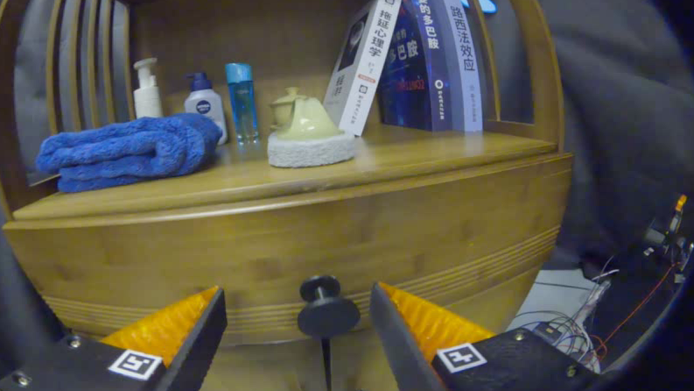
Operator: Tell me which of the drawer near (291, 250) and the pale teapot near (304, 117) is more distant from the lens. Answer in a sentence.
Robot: Given the drawer near (291, 250) and the pale teapot near (304, 117), the farther one from the lens is the pale teapot.
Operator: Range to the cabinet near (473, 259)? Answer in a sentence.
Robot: Looking through the camera, the cabinet near (473, 259) is about 231 mm away.
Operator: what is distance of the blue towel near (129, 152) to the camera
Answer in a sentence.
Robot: The distance between the lens and the blue towel near (129, 152) is 188 mm.
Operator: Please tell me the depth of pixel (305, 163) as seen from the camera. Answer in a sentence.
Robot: By my estimate, pixel (305, 163) is 217 mm from the camera.
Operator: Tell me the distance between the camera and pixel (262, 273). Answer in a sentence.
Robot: From the viewpoint of this photo, pixel (262, 273) is 181 mm away.
